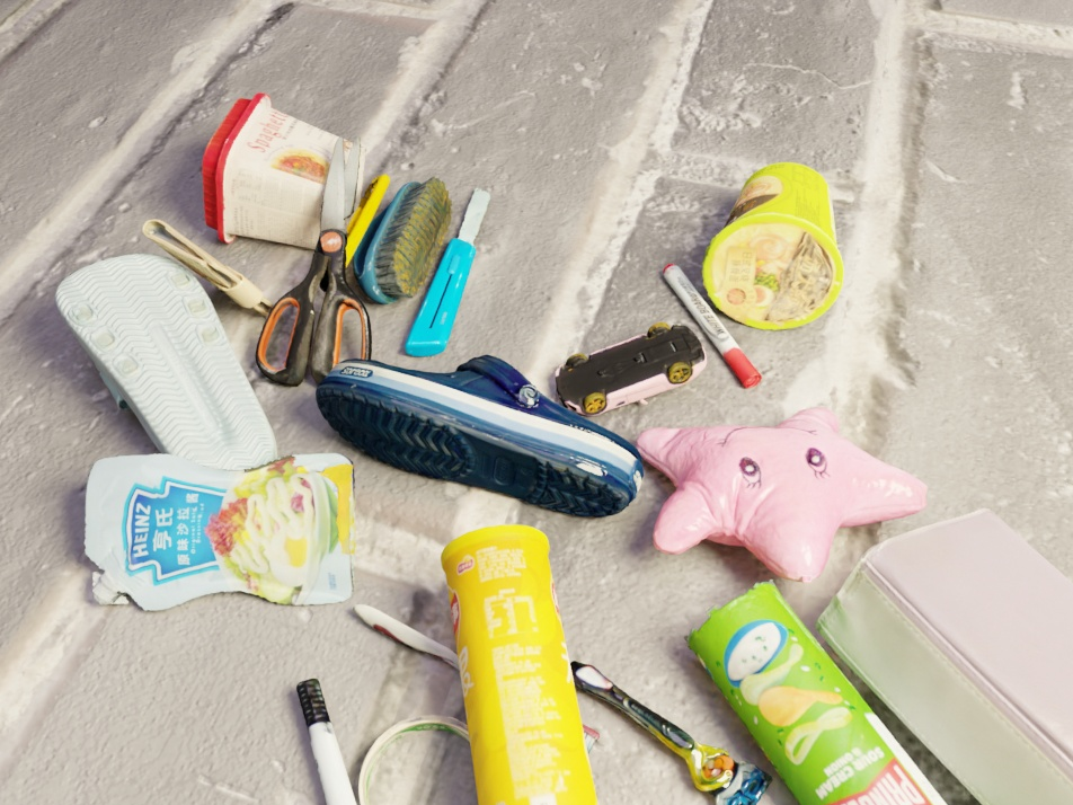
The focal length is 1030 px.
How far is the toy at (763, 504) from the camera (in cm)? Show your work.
Edges: (655, 521), (927, 488)
Physical size across the view ≈ 19.1 cm
Size in pixels = √((927 - 655)² + (521 - 488)²) = 274 px
Depth = focal length · physical size / size in pixels = 1030 · 19.1 / 274 = 71.8 cm
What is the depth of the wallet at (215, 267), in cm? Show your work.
Edges: (146, 221), (270, 311)
Physical size across the view ≈ 12.8 cm
Size in pixels = √((270 - 146)² + (311 - 221)²) = 153 px
Depth = focal length · physical size / size in pixels = 1030 · 12.8 / 153 = 86.2 cm
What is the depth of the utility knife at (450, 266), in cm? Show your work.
Edges: (487, 191), (420, 357)
Physical size across the view ≈ 16.1 cm
Size in pixels = √((487 - 420)² + (357 - 191)²) = 179 px
Depth = focal length · physical size / size in pixels = 1030 · 16.1 / 179 = 92.6 cm
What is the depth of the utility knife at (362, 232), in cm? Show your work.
Edges: (384, 174), (348, 277)
Physical size across the view ≈ 9.9 cm
Size in pixels = √((384 - 348)² + (277 - 174)²) = 109 px
Depth = focal length · physical size / size in pixels = 1030 · 9.9 / 109 = 93.6 cm
